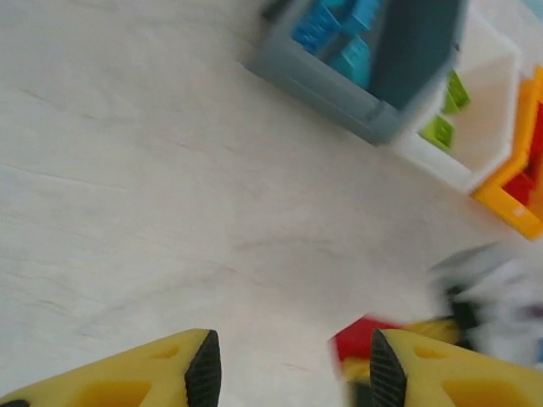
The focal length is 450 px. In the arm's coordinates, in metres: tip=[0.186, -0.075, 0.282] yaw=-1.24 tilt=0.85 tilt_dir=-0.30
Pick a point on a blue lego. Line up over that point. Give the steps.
Blue lego: at (363, 12)
Going straight down, the gripper lands at: (79, 296)
Gap right in the picture ~ 0.237 m
Gap up in the picture ~ 0.275 m
Picture right, in the arm's axes = (cos(yaw), sin(yaw)) = (cos(-1.24), sin(-1.24)) = (0.325, -0.946)
Picture up, in the arm's axes = (-sin(yaw), cos(yaw)) = (0.946, 0.325)
Move = gap right * picture right + gap up * picture up = 0.237 * (0.325, -0.946) + 0.275 * (0.946, 0.325) = (0.337, -0.135) m
New position = tip + move = (0.186, -0.075) + (0.337, -0.135) = (0.523, -0.210) m
Length of the move = sqrt(0.337**2 + (-0.135)**2) = 0.363 m
Lined up before the move (within 0.02 m)? 0.363 >= 0.02, so no
